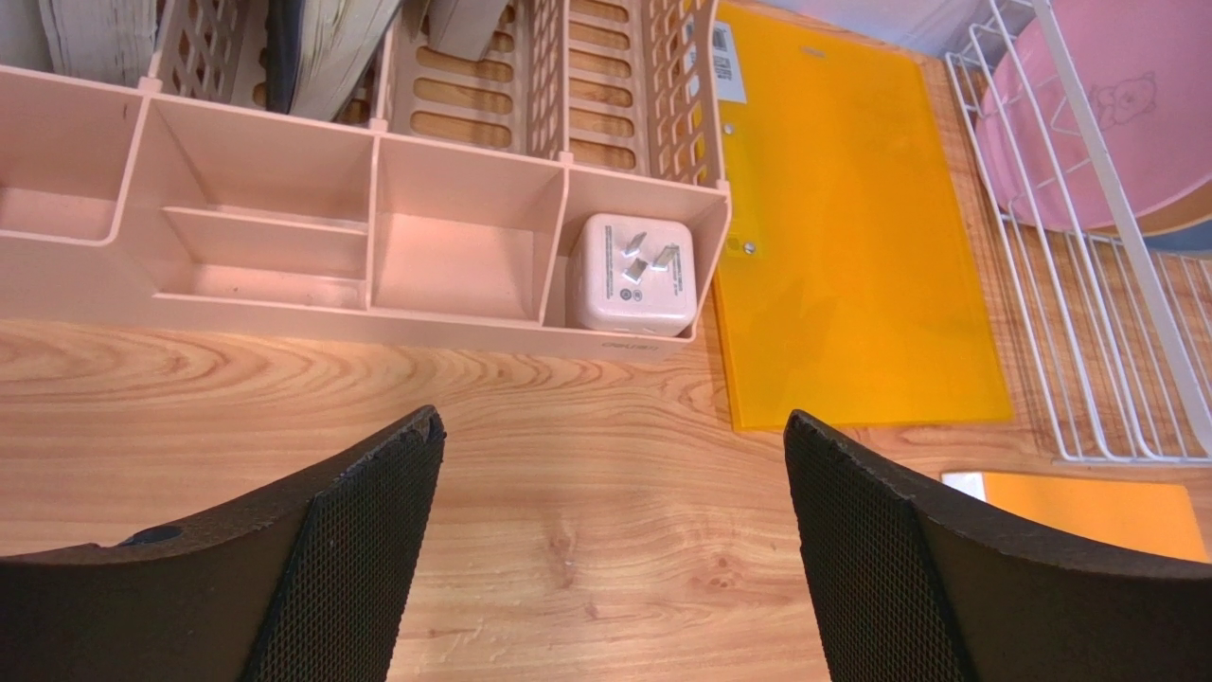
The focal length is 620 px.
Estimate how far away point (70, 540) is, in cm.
24.8
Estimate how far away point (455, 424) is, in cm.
31.3
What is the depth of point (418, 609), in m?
0.282
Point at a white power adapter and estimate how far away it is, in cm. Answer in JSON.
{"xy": [632, 295], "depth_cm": 29.9}
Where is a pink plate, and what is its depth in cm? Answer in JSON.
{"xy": [1138, 44], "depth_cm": 44.2}
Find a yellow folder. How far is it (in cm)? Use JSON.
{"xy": [856, 337], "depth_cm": 40.6}
